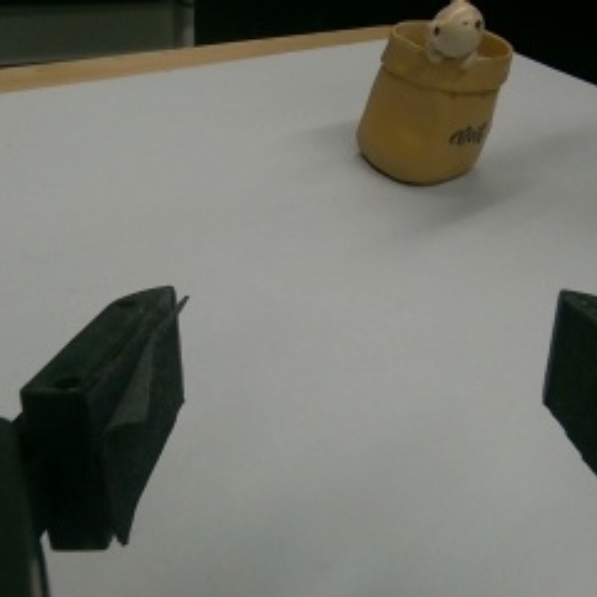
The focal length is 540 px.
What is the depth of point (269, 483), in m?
0.176
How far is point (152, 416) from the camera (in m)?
0.081
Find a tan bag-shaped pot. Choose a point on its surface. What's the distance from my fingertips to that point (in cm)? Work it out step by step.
Where the fingertips would meet: pixel (357, 334), depth ≈ 11.4 cm
Tan bag-shaped pot: pixel (429, 105), depth ≈ 30.8 cm
Ahead = object depth - fingertip depth = 30.8 - 11.4 = 19.4 cm
Right of the fingertips ≈ 5.7 cm
Down from the fingertips ≈ -11.8 cm
Straight-line distance = √(ahead² + right² + down²) = √(19.4² + 5.7² + (-11.8)²) = 23.4 cm
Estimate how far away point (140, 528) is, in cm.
16.0
